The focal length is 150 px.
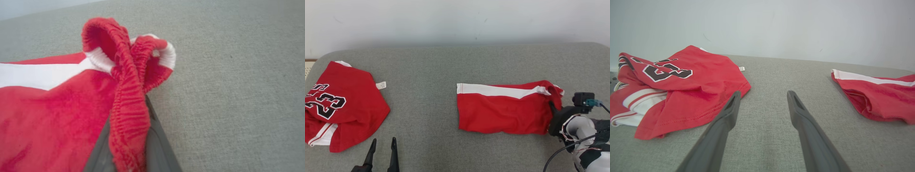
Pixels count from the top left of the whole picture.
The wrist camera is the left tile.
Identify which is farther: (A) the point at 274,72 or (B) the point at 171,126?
(A) the point at 274,72

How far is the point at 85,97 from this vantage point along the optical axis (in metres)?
0.132

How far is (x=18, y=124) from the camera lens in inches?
4.79

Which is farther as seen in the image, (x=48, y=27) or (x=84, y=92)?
(x=48, y=27)

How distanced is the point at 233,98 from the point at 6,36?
0.311 metres

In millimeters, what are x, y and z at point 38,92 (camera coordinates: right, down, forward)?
(-114, 7, 135)

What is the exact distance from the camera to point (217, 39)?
0.187 metres

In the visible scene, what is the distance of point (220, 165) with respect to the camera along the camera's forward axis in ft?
0.390

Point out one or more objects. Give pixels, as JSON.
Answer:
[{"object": "elastic waistband", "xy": [127, 64]}]

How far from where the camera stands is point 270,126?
0.444 feet

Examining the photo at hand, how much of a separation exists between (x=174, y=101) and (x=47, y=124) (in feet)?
0.390

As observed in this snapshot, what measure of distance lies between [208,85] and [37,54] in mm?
206

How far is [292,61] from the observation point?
17.4 centimetres

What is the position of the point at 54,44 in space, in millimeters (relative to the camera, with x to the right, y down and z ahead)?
(-130, -55, 180)

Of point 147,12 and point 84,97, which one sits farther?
point 147,12

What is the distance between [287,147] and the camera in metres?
0.128

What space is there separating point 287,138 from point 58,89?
0.209 meters

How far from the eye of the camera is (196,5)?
22.8 cm
